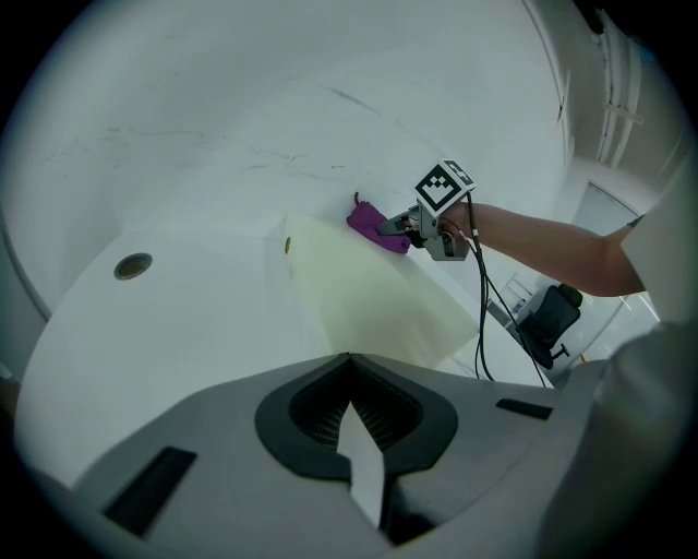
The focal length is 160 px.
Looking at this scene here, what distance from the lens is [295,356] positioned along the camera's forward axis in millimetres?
167

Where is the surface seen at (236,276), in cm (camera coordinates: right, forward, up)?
(-17.2, 22.1, 0.0)

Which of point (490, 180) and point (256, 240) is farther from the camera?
point (490, 180)

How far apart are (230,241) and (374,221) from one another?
0.299 metres

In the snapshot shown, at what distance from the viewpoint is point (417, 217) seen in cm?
26.9

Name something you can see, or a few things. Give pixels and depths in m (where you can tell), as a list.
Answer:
- purple cloth (371, 224): 0.355 m
- pale yellow flat board (371, 296)

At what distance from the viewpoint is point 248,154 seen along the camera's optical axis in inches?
8.60

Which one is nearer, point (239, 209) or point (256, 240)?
point (239, 209)

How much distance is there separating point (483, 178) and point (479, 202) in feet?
0.314

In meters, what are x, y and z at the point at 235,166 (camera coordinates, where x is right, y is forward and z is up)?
(-0.200, 0.221, 0.192)

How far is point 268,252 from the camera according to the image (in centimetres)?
29.4

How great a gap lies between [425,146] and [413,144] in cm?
3.9

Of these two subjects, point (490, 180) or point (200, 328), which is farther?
point (490, 180)

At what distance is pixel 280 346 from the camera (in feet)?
0.557

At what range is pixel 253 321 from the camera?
0.593 feet

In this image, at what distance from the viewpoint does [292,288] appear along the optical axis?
0.803 feet

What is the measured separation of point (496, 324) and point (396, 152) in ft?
1.751

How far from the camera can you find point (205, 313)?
157 millimetres
